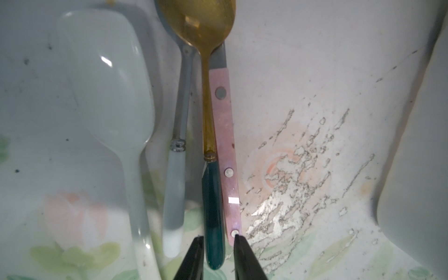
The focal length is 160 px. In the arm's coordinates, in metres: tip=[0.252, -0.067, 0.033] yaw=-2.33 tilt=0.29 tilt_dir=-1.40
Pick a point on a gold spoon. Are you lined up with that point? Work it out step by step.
Gold spoon: at (213, 218)
Spot straight below the gripper: (216, 224)
Gap right in the picture ~ -0.003 m
Gap up in the picture ~ 0.004 m
Picture right, in the arm's axes = (cos(yaw), sin(yaw)) = (cos(-2.33), sin(-2.33)) = (-0.688, -0.725)
Picture up, in the arm's axes = (-sin(yaw), cos(yaw)) = (0.725, -0.688)
Move = gap right * picture right + gap up * picture up = -0.003 * (-0.688, -0.725) + 0.004 * (0.725, -0.688) = (0.005, -0.001) m
New position = tip + move = (0.252, -0.067) + (0.005, -0.001) = (0.257, -0.068) m
Distance to move = sqrt(0.005**2 + (-0.001)**2) = 0.005 m
Lined up (within 0.02 m)? 0.005 < 0.02, so yes
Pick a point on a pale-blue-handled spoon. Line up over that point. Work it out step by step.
Pale-blue-handled spoon: at (174, 194)
Spot straight below the gripper: (216, 224)
Gap right in the picture ~ -0.026 m
Gap up in the picture ~ 0.022 m
Picture right, in the arm's axes = (cos(yaw), sin(yaw)) = (cos(-2.33), sin(-2.33)) = (-0.688, -0.725)
Picture up, in the arm's axes = (-sin(yaw), cos(yaw)) = (0.725, -0.688)
Move = gap right * picture right + gap up * picture up = -0.026 * (-0.688, -0.725) + 0.022 * (0.725, -0.688) = (0.034, 0.004) m
New position = tip + move = (0.252, -0.067) + (0.034, 0.004) = (0.286, -0.063) m
Distance to move = sqrt(0.034**2 + 0.004**2) = 0.034 m
Lined up already (within 0.02 m)? 0.034 >= 0.02, so no
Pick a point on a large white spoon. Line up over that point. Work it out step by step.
Large white spoon: at (109, 97)
Spot straight below the gripper: (216, 224)
Gap right in the picture ~ -0.055 m
Gap up in the picture ~ 0.076 m
Picture right, in the arm's axes = (cos(yaw), sin(yaw)) = (cos(-2.33), sin(-2.33)) = (-0.688, -0.725)
Picture up, in the arm's axes = (-sin(yaw), cos(yaw)) = (0.725, -0.688)
Move = gap right * picture right + gap up * picture up = -0.055 * (-0.688, -0.725) + 0.076 * (0.725, -0.688) = (0.093, -0.012) m
New position = tip + move = (0.252, -0.067) + (0.093, -0.012) = (0.345, -0.079) m
Distance to move = sqrt(0.093**2 + (-0.012)**2) = 0.094 m
Lined up already (within 0.02 m)? 0.094 >= 0.02, so no
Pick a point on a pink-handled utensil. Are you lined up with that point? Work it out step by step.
Pink-handled utensil: at (225, 145)
Spot straight below the gripper: (216, 224)
Gap right in the picture ~ 0.006 m
Gap up in the picture ~ 0.049 m
Picture right, in the arm's axes = (cos(yaw), sin(yaw)) = (cos(-2.33), sin(-2.33)) = (-0.688, -0.725)
Picture up, in the arm's axes = (-sin(yaw), cos(yaw)) = (0.725, -0.688)
Move = gap right * picture right + gap up * picture up = 0.006 * (-0.688, -0.725) + 0.049 * (0.725, -0.688) = (0.031, -0.038) m
New position = tip + move = (0.252, -0.067) + (0.031, -0.038) = (0.283, -0.105) m
Distance to move = sqrt(0.031**2 + (-0.038)**2) = 0.049 m
Lined up (within 0.02 m)? 0.049 >= 0.02, so no
